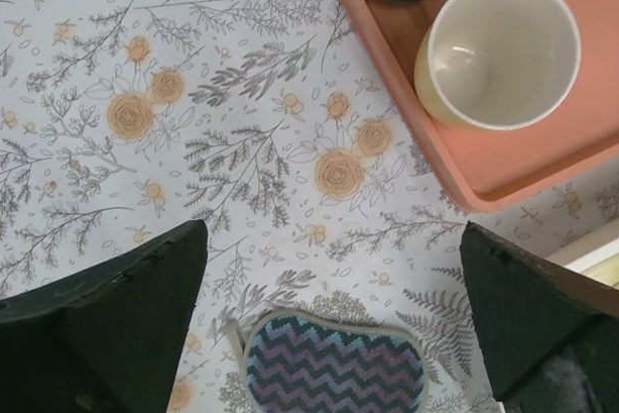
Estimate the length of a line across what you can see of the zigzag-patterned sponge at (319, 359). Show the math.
Real span ~ 15.5 cm
Opposite edges: (236, 359), (424, 359)
Span in the image = 424 - 236 = 188 px
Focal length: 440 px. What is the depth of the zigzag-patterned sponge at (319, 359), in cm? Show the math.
Depth = focal length * real span / span in the image = 440 * 15.5 / 188 = 36.3 cm
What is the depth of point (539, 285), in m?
0.090
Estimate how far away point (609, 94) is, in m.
0.325
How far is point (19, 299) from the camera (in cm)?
8.1
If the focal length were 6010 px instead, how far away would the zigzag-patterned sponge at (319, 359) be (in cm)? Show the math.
Depth = focal length * real span / span in the image = 6010 * 15.5 / 188 = 495.5 cm
